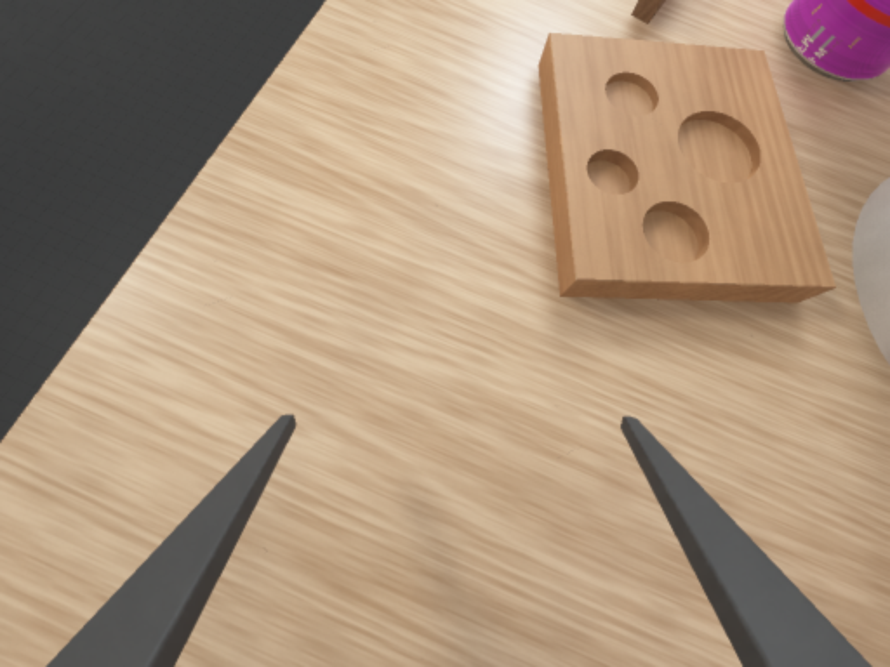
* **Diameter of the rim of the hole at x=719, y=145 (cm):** 4
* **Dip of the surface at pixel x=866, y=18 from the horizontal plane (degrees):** 90
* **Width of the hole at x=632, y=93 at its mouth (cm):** 3
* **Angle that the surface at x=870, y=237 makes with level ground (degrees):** 83
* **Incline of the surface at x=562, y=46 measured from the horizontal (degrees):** 0
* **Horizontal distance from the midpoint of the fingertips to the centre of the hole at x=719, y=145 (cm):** 18
